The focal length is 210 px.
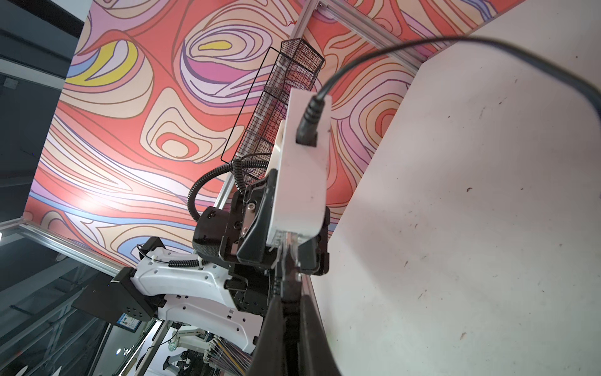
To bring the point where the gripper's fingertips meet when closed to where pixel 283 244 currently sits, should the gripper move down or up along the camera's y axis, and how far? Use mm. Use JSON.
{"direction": "up", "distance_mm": 24}

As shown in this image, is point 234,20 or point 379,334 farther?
point 234,20

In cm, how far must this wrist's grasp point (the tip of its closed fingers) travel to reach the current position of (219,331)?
38.4

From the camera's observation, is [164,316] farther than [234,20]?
No

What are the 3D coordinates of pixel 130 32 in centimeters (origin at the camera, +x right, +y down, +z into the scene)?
(-47.1, -43.5, 62.8)

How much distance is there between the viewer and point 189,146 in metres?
0.686

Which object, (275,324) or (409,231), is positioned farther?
(409,231)

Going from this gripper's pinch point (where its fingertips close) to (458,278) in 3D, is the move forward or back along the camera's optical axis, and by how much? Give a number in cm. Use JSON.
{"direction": "forward", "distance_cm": 16.9}

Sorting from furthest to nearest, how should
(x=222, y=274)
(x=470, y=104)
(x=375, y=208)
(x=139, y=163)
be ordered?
(x=139, y=163) → (x=375, y=208) → (x=470, y=104) → (x=222, y=274)

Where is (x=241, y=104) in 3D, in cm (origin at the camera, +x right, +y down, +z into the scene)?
(-14.9, -25.0, 67.3)

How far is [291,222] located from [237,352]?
2.932 ft

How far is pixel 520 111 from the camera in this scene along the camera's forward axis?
28.7cm

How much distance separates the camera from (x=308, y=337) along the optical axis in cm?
6.9

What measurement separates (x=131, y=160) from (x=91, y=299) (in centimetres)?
50.6

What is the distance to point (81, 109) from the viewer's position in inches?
25.72

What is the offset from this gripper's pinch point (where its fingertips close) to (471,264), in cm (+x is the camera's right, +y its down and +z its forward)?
(22.6, 3.8, 16.3)

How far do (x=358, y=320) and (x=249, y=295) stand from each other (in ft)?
0.777

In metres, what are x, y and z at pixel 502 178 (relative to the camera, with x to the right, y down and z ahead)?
(0.274, -0.011, 0.268)

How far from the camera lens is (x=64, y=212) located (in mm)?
698

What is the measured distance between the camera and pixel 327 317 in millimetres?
494

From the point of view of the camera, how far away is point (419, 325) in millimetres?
284

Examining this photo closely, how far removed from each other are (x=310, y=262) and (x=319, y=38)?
70.5cm

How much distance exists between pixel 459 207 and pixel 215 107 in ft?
2.169

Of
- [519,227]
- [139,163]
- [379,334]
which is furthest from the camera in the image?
[139,163]

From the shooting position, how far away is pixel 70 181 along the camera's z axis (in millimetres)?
684

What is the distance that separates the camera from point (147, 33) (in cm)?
63.1

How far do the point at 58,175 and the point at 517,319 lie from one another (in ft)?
3.568
